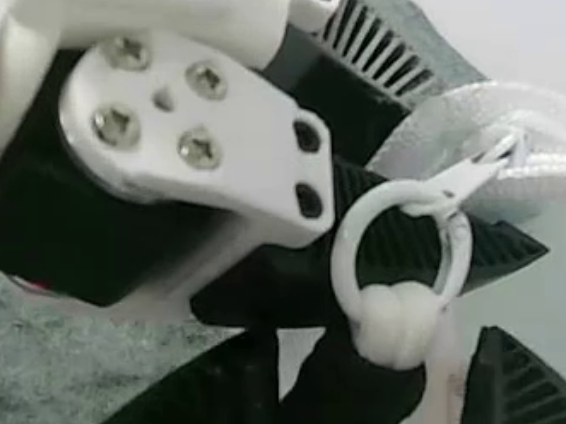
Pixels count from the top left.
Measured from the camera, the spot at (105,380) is 0.29 metres away.
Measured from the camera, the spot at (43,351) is 0.29 metres away.
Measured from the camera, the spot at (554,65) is 0.53 metres away.
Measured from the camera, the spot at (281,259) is 0.13 metres away.
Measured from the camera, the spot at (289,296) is 0.13 metres away.
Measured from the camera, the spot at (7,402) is 0.28 metres away.
